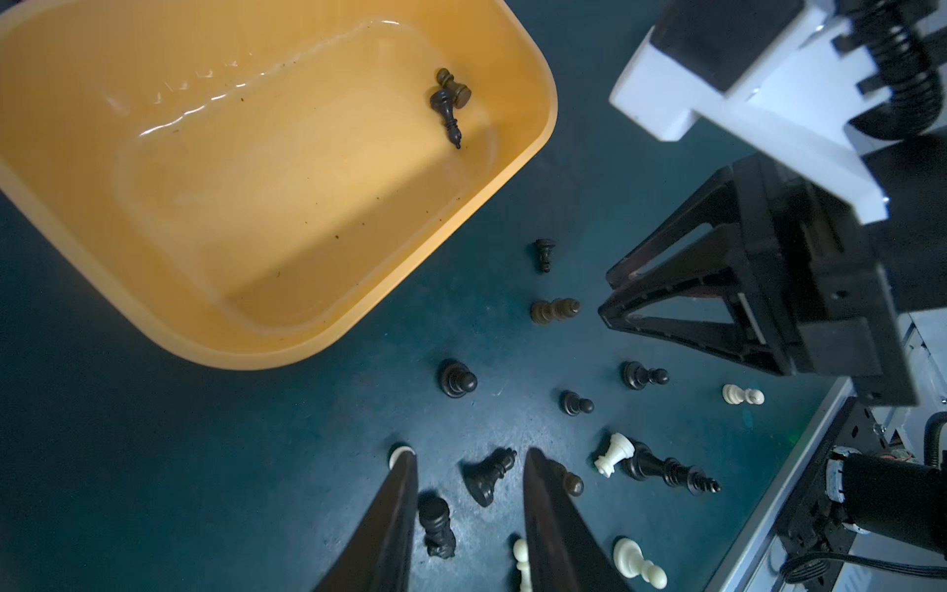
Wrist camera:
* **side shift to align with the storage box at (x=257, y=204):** left 12.2 centimeters
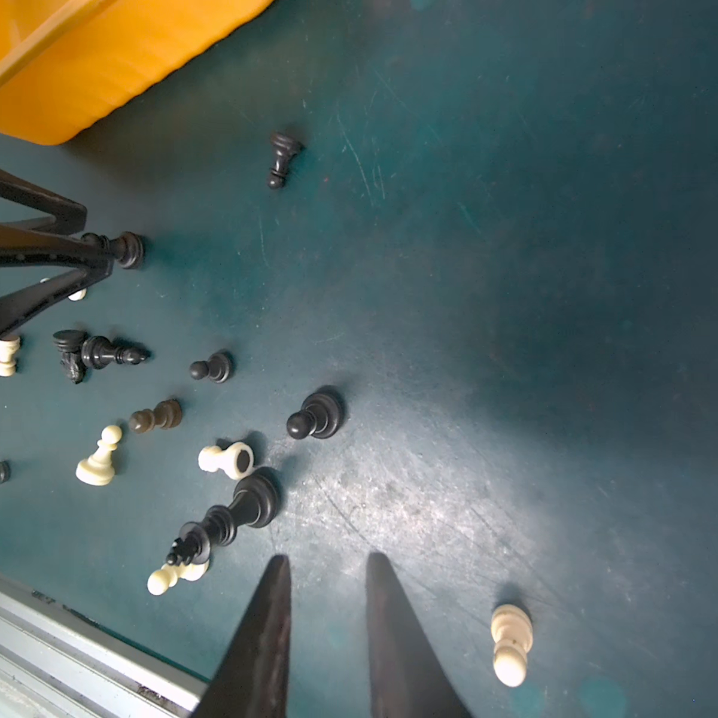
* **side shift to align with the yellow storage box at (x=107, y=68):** left 10.9 centimeters
